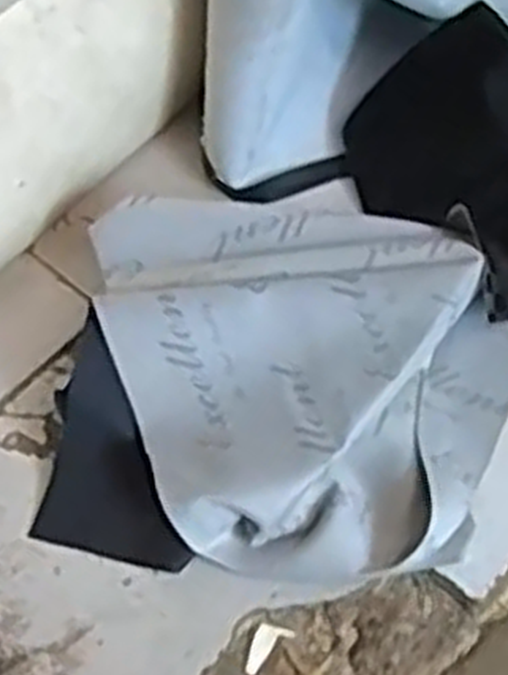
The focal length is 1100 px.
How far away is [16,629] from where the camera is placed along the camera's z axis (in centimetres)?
60.8

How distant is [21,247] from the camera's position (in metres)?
0.722

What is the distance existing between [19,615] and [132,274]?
0.207m

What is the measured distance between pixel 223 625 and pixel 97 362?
164mm

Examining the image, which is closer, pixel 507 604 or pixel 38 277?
pixel 507 604

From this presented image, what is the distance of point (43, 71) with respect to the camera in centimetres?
64.5

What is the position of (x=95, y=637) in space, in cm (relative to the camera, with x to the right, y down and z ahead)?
(-8.4, 16.1, 60.2)

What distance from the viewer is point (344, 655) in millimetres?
594

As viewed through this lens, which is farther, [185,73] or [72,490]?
[185,73]

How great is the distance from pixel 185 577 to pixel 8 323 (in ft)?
0.683

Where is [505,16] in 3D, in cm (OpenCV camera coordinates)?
(15.9, -20.4, 67.9)

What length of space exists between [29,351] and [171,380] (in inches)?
4.38

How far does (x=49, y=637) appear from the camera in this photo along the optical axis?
1.982 ft

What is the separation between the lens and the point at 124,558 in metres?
0.620

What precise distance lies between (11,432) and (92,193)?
0.582 feet

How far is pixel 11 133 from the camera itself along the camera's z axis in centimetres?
65.3

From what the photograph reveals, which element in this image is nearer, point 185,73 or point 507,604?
point 507,604

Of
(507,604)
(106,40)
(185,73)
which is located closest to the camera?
(507,604)

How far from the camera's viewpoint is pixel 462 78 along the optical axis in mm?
685

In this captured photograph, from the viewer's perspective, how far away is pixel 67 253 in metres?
0.744

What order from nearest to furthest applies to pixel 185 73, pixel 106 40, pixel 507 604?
pixel 507 604 → pixel 106 40 → pixel 185 73

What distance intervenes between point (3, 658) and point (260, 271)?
10.03 inches

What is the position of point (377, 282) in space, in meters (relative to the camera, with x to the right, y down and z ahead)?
(0.072, -0.032, 0.633)
